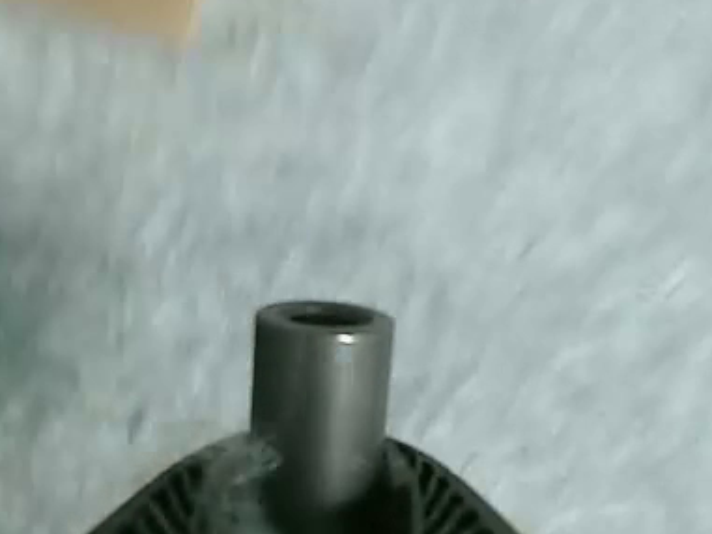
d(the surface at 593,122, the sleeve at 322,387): 22.0 centimetres
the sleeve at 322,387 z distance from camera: 11.0 centimetres
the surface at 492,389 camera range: 25.7 centimetres
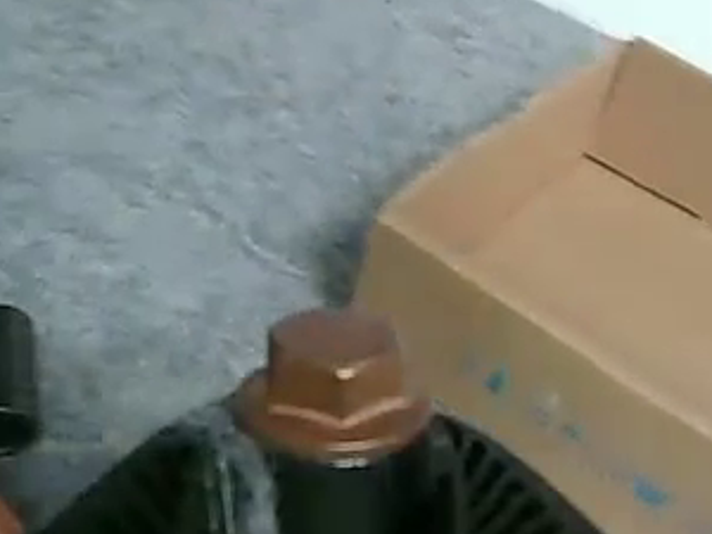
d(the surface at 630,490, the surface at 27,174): 20.1 centimetres
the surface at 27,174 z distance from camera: 33.4 centimetres
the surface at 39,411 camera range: 26.9 centimetres
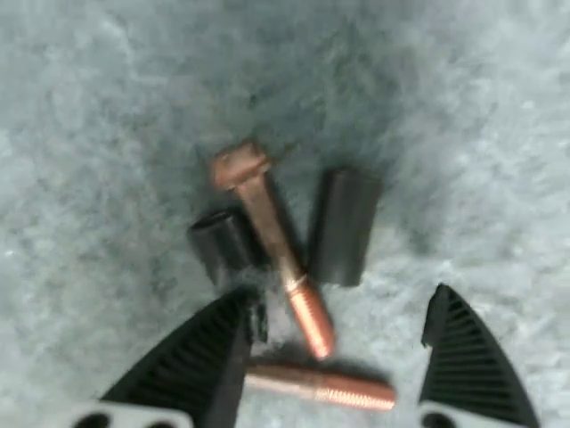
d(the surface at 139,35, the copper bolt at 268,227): 6.6 centimetres
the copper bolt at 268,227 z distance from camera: 12.2 centimetres
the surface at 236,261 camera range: 12.2 centimetres
